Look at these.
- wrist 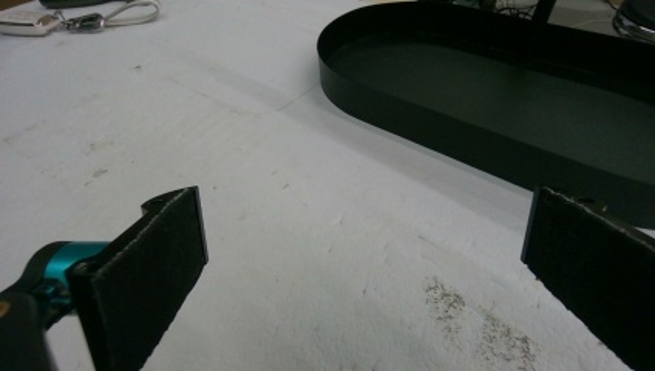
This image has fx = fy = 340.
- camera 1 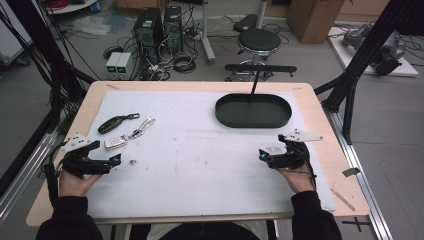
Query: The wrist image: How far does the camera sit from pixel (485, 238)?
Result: Approximately 174 millimetres.
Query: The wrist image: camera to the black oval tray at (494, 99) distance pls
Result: Approximately 255 millimetres.
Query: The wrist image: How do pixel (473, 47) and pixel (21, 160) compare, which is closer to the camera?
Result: Pixel (21, 160).
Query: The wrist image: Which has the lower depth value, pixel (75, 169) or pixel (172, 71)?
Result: Pixel (75, 169).
